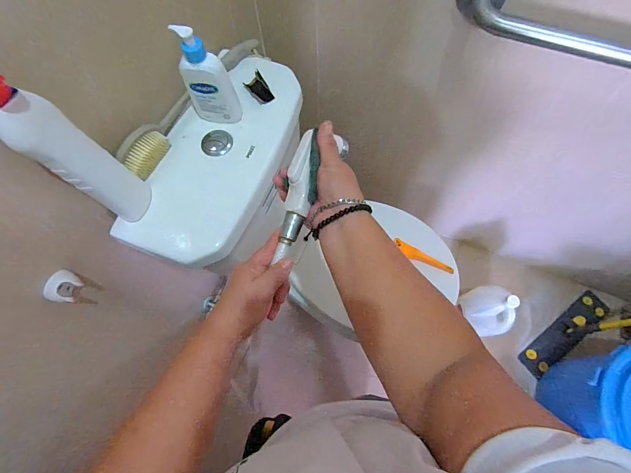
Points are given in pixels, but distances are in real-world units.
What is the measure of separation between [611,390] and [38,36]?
1296 millimetres

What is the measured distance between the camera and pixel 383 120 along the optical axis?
0.927 m

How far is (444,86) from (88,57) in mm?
699

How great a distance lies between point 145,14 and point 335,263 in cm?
50.2

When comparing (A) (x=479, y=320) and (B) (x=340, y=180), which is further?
(A) (x=479, y=320)

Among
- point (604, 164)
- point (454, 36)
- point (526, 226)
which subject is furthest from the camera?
point (526, 226)

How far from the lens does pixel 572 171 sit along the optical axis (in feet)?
3.472

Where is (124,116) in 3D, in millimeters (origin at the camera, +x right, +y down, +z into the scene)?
(-311, -195, 551)

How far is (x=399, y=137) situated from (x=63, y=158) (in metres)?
0.788

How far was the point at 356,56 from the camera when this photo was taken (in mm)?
803

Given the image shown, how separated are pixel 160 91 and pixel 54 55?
0.165m

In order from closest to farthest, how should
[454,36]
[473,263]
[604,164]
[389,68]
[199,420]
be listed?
1. [199,420]
2. [454,36]
3. [389,68]
4. [604,164]
5. [473,263]

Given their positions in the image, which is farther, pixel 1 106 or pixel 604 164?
pixel 604 164

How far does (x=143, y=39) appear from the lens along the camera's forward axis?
0.538 meters

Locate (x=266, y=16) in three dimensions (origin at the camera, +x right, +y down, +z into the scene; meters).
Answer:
(-0.109, -0.489, 0.749)

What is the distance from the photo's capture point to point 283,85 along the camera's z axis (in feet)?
2.116

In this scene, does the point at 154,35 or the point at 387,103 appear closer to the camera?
the point at 154,35

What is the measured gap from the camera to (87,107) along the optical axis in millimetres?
500

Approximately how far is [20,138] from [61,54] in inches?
6.37

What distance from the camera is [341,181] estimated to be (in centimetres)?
36.3

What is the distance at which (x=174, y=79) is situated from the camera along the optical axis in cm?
60.9

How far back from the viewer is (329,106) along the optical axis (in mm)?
913

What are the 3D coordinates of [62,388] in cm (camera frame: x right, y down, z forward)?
(-42.6, 25.6, 57.1)
